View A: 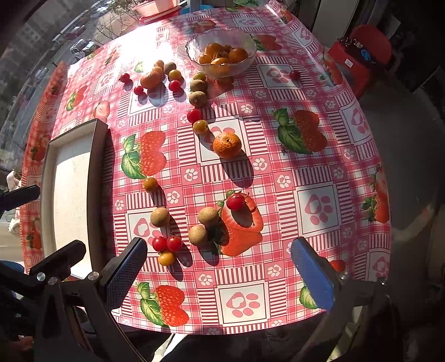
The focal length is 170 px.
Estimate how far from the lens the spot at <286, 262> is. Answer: roughly 20.9 cm
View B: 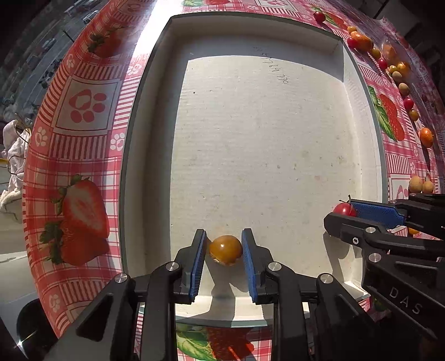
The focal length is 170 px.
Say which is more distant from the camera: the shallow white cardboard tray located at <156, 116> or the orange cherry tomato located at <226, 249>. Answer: the shallow white cardboard tray
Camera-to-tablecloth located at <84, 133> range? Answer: roughly 12.3 cm
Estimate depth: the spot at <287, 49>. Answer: roughly 13.7 cm
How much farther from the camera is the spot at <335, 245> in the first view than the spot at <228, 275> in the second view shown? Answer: 7.5 cm
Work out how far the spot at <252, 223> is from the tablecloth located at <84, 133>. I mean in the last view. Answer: roughly 18.2 cm
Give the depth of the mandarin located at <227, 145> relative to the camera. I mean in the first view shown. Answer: roughly 20.7 cm
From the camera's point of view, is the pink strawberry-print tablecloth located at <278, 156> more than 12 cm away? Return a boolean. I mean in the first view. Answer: true
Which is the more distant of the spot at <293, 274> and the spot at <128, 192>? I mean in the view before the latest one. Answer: the spot at <128, 192>
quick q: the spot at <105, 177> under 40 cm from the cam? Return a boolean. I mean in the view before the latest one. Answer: true
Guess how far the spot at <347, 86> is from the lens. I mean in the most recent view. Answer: roughly 13.5 cm
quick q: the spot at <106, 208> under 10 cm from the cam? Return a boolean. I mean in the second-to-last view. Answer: false
